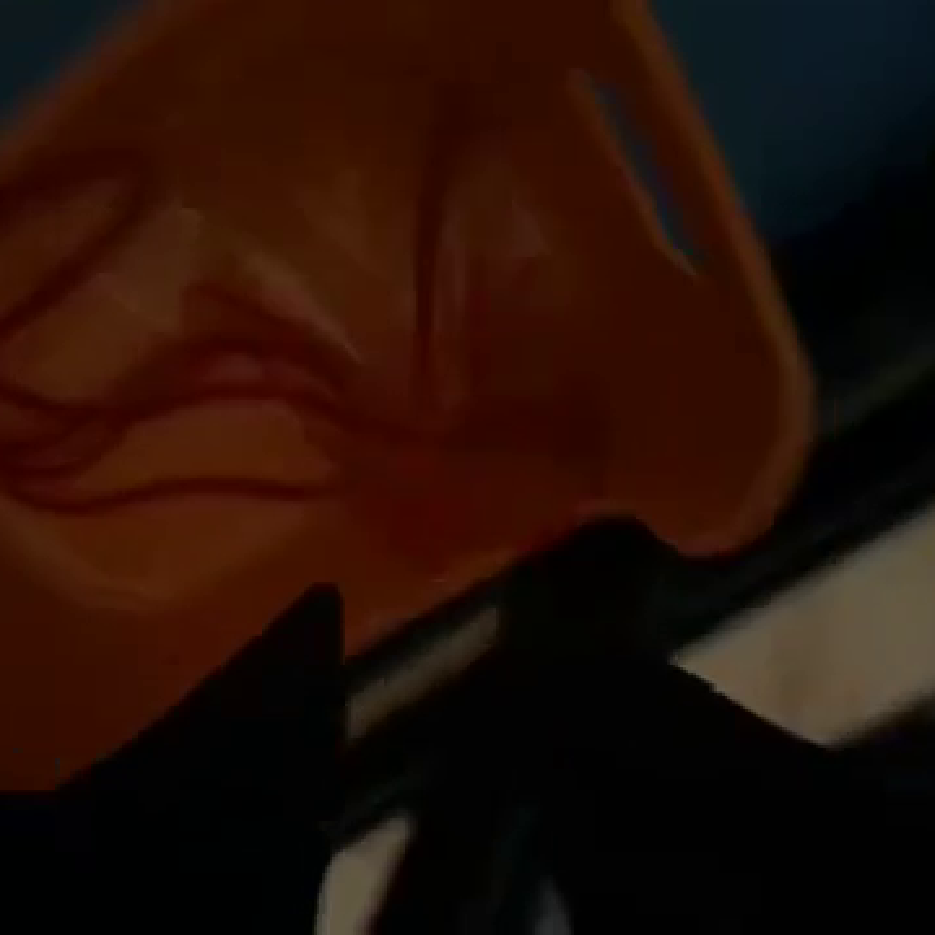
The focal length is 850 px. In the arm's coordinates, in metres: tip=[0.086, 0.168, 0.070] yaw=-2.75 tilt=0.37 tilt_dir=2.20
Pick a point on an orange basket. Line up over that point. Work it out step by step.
Orange basket: at (284, 336)
Going straight down, the gripper lands at: (377, 342)
Error right in the image ≈ -0.017 m
Error up in the image ≈ 0.001 m
Image right, in the arm's axes = (cos(yaw), sin(yaw)) = (cos(-2.75), sin(-2.75)) = (-0.924, -0.382)
Image up, in the arm's axes = (-sin(yaw), cos(yaw)) = (0.382, -0.924)
Move = error right · image right + error up · image up = -0.017 · (-0.924, -0.382) + 0.001 · (0.382, -0.924) = (0.016, 0.006) m
Target = tip + move = (0.086, 0.168) + (0.016, 0.006) = (0.102, 0.174) m
Length of the move = √(0.016² + 0.006²) = 0.017 m
Lined up before moving (within 0.02 m)? 0.017 < 0.02, so yes
